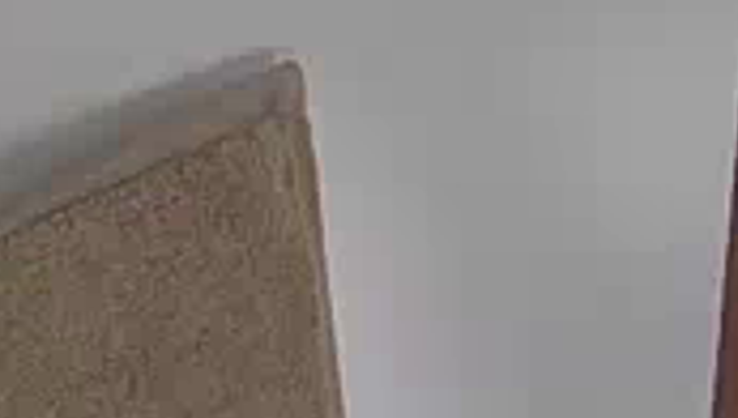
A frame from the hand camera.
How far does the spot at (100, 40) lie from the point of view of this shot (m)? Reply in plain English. It's about 0.225 meters away.
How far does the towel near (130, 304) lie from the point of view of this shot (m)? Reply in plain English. It's about 0.241 meters away.
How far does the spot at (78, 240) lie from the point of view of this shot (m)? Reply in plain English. It's about 0.225 meters away.
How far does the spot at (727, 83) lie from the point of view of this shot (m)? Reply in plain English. It's about 0.493 meters away.
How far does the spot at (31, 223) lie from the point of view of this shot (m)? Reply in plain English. It's about 0.214 meters away.
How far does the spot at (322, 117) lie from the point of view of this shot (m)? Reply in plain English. It's about 0.289 meters away.
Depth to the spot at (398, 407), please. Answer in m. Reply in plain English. 0.352 meters or so.
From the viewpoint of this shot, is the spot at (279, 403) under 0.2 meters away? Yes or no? No
